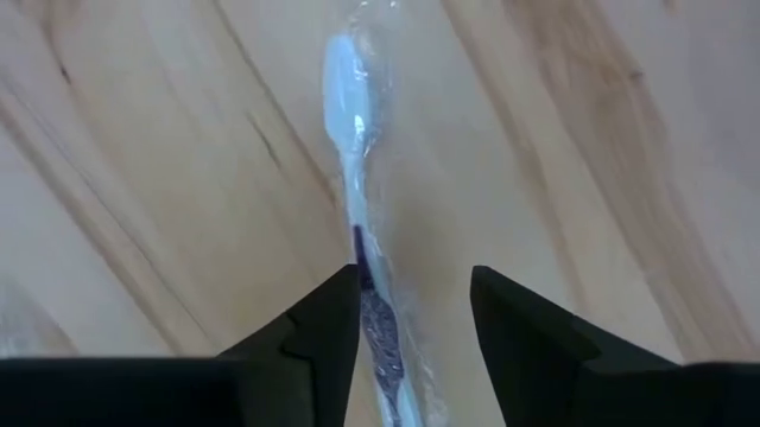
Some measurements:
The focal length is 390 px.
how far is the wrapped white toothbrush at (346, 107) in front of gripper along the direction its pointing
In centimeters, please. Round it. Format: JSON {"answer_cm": 3}
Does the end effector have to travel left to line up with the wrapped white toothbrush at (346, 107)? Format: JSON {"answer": true}
